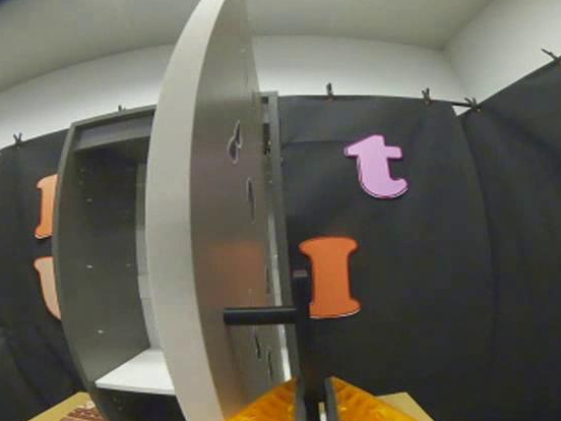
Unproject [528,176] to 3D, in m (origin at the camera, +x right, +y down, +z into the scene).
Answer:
(0.861, -0.205, 0.806)

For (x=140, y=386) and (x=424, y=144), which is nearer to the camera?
(x=140, y=386)

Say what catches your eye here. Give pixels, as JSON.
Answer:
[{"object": "door", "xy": [198, 238]}]

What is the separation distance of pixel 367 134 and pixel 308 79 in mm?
457

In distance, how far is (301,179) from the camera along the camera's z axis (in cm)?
101.6

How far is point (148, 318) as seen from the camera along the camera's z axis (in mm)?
759

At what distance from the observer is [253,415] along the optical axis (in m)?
0.09

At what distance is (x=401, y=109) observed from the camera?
1.06 m

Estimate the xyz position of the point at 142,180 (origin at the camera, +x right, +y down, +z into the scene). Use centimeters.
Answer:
(-40.1, -11.9, 83.1)

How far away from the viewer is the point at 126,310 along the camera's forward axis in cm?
67.1

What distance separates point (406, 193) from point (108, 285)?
3.077 feet

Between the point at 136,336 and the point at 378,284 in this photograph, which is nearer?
the point at 136,336

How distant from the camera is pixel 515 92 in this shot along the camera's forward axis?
830 mm

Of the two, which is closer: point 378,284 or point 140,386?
point 140,386

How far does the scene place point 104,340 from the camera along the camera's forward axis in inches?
20.87

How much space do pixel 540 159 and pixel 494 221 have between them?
347mm

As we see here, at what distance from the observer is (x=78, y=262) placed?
1.661ft

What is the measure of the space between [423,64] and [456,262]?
1.20m
